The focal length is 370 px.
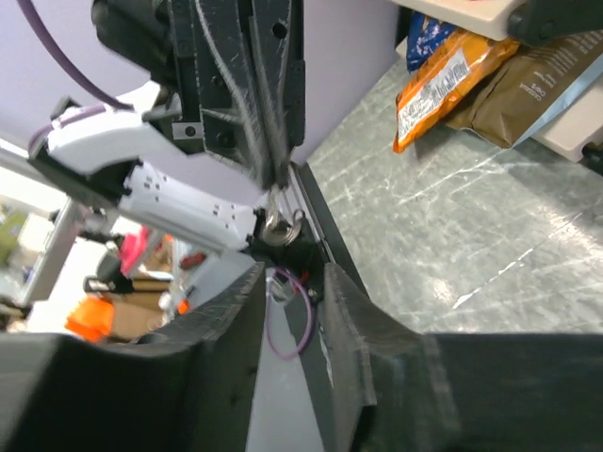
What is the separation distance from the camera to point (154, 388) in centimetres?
5.0

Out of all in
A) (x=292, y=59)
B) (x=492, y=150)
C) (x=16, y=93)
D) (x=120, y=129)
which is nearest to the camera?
(x=292, y=59)

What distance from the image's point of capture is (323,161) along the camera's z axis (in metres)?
0.812

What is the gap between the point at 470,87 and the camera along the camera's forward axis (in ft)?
1.622

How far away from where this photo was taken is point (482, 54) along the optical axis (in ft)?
1.561

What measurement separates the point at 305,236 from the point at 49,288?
0.679m

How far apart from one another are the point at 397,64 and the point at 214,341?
0.798m

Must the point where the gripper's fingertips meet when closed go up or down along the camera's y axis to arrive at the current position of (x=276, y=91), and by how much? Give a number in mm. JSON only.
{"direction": "up", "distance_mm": 77}

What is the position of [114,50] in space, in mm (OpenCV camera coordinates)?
(-142, -127, 268)

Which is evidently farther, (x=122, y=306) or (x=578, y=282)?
(x=122, y=306)

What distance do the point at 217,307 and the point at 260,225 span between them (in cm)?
51.3

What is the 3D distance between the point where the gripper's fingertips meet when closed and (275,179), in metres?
0.038

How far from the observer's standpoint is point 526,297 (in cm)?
40.3

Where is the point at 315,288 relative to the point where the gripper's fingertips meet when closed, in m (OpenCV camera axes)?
(0.017, 0.095, 0.502)

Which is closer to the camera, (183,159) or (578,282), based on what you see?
(578,282)

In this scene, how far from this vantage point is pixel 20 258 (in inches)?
104.10

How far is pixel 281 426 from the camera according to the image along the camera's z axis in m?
0.579

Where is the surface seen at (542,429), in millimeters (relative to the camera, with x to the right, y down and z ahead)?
(18, 16, 29)

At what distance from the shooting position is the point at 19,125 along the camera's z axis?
2.164 ft

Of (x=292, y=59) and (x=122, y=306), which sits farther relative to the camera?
(x=122, y=306)

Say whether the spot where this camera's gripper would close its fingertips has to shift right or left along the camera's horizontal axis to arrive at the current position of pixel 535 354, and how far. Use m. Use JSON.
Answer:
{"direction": "right", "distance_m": 0.026}

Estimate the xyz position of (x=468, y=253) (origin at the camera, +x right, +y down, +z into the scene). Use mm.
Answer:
(206, 38, 473)

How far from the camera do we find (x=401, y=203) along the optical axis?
0.594 meters

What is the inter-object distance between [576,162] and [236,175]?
2.207 feet

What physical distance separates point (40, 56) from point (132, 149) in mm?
380

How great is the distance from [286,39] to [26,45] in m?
0.637

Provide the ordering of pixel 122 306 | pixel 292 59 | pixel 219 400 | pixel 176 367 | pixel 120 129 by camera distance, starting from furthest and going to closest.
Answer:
pixel 122 306, pixel 120 129, pixel 292 59, pixel 219 400, pixel 176 367
